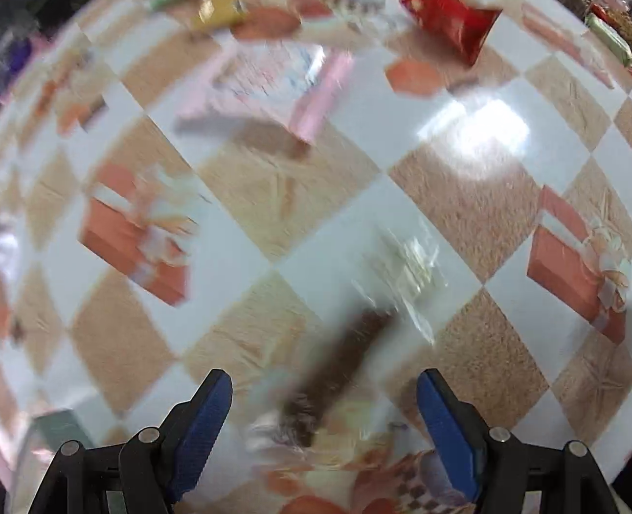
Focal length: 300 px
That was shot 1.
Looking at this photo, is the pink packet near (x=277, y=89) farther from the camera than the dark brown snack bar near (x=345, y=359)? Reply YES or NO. YES.
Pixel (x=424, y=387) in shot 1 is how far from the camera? About 4 inches.
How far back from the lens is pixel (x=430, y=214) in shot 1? About 5 inches.
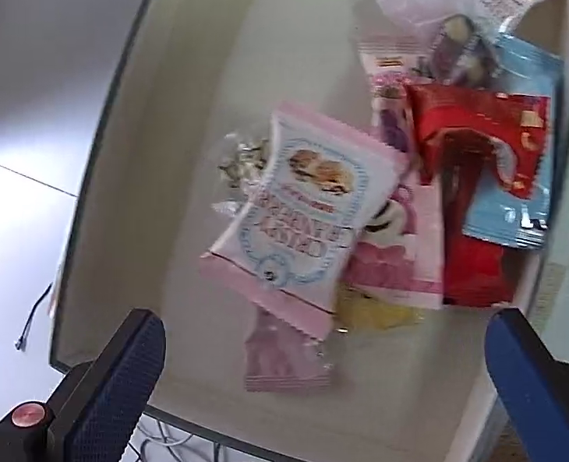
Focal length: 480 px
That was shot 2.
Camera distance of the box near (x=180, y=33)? About 9 inches.
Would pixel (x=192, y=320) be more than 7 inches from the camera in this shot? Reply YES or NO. YES.
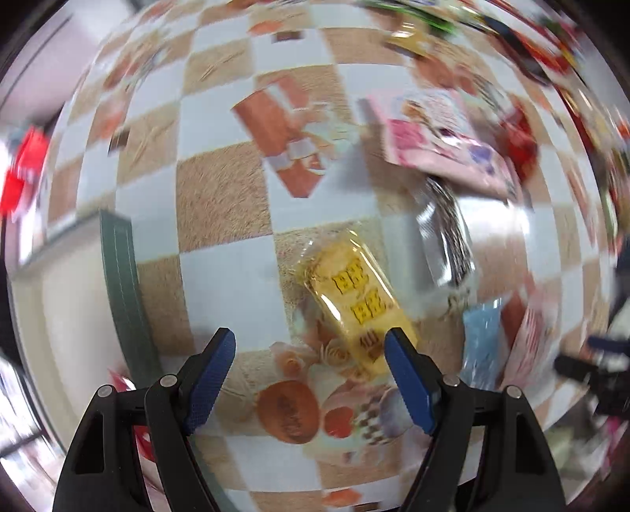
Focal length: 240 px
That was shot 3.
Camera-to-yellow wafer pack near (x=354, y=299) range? About 4 inches.
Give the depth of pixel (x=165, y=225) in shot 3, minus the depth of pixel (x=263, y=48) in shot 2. -4 inches.
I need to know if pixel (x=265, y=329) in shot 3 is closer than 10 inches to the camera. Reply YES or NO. YES.
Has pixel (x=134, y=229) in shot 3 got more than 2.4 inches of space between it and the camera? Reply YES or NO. YES.
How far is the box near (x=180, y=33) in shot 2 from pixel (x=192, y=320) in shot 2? About 6 inches.
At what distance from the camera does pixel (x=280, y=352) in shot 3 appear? About 5 inches.
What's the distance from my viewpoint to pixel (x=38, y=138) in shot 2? About 35 inches.
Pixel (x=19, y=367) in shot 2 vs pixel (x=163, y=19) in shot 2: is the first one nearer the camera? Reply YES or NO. NO.
